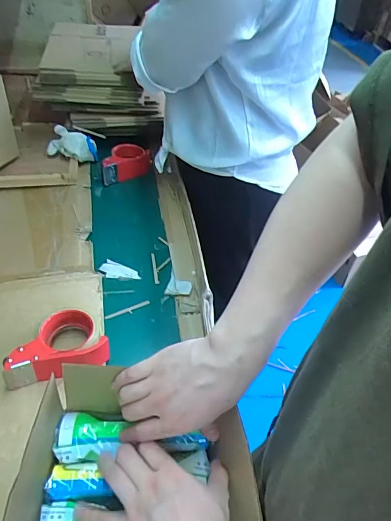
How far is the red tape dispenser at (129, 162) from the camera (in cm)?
100.1
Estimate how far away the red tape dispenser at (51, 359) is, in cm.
59.8
